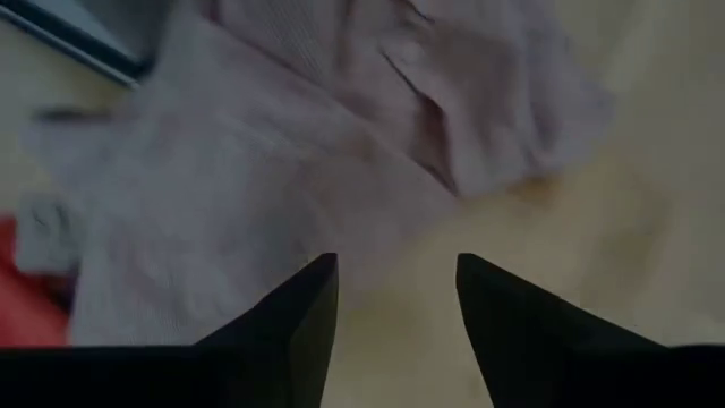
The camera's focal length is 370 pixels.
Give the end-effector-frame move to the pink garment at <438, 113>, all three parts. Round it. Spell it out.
right by two inches, up by one inch and forward by seven inches
